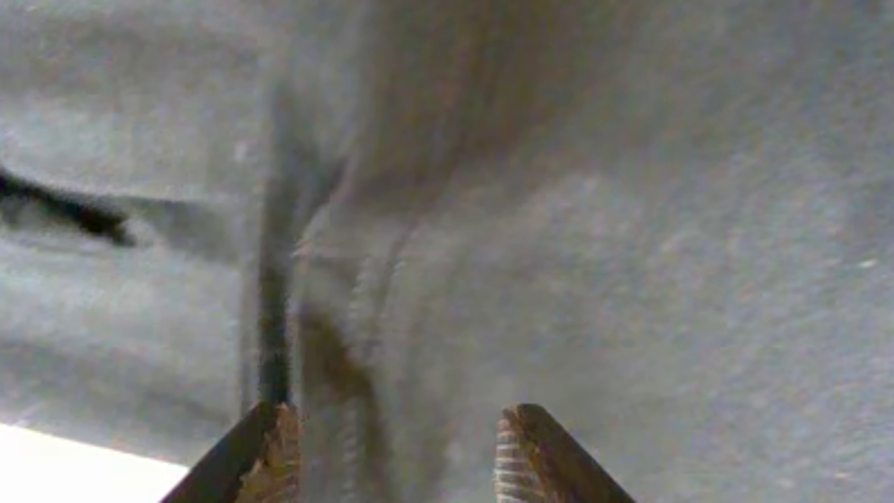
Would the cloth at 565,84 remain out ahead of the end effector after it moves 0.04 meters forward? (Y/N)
Y.
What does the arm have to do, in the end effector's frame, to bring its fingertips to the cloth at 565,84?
Right 0.034 meters; up 0.026 meters; forward 0.069 meters.
